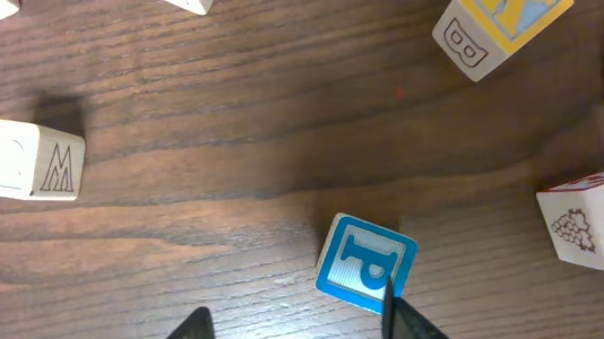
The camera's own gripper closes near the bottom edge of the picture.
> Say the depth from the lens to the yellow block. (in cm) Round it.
13
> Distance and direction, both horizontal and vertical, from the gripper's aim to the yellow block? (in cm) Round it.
right 8; up 8
